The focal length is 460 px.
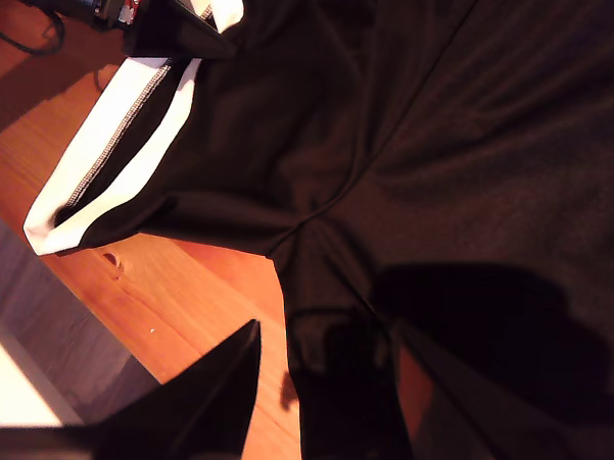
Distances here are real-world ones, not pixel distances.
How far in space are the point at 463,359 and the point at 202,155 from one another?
23.4cm

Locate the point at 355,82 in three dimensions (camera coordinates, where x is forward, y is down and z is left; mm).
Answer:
(315, -100, -33)

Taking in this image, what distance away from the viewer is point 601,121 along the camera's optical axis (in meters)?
0.24

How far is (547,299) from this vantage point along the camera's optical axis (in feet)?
0.79

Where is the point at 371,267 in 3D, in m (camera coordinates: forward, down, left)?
(0.283, 0.023, -0.039)

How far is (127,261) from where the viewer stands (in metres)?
0.39

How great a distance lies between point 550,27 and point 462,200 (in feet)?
0.36

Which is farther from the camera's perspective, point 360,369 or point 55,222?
point 55,222

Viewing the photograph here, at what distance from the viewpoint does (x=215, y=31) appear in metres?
0.34

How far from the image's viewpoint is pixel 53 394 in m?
0.39

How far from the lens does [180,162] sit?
36.4cm

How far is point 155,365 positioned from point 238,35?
0.26m

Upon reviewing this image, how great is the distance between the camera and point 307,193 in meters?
0.31

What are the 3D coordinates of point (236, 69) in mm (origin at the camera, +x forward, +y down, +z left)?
(363, -124, 54)

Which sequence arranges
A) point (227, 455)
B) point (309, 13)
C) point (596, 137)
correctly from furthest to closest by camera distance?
point (309, 13), point (596, 137), point (227, 455)

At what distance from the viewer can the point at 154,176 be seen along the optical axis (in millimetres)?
367

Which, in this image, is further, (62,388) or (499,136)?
(62,388)

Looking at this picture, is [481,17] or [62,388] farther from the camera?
[62,388]

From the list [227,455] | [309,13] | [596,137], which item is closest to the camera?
[227,455]

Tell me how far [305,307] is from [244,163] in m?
0.12

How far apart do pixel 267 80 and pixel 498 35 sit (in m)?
0.16

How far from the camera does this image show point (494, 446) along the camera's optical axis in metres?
0.07

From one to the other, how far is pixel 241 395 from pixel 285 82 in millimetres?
276
